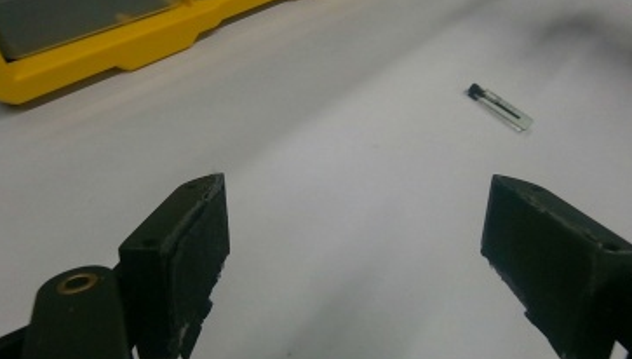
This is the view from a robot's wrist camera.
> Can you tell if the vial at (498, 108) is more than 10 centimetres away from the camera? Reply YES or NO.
YES
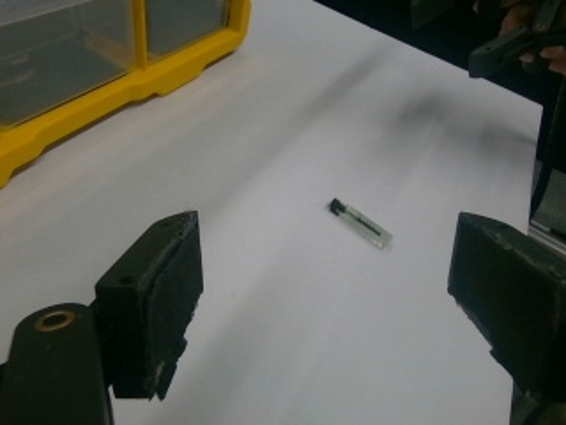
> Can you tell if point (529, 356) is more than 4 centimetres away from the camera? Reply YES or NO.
YES
